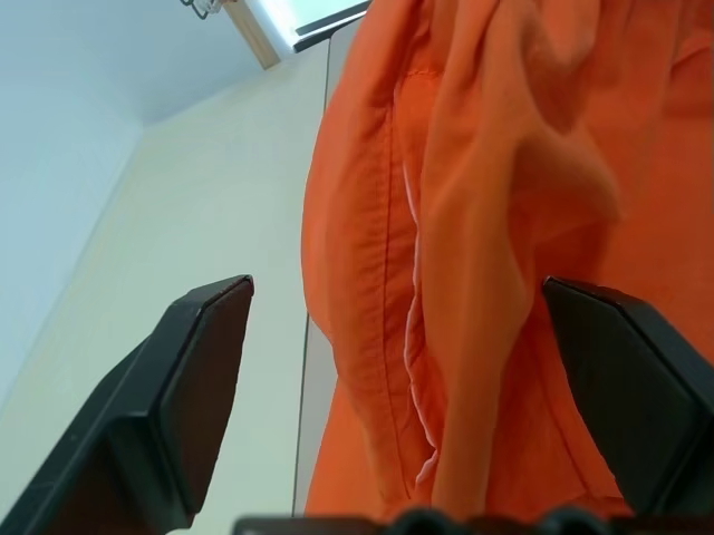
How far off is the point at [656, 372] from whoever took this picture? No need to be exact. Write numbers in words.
Three inches
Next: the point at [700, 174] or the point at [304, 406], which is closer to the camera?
The point at [700, 174]
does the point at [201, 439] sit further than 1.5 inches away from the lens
Yes
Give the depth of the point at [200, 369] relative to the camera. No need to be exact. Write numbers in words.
Three inches
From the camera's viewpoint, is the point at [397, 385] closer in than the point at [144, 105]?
Yes
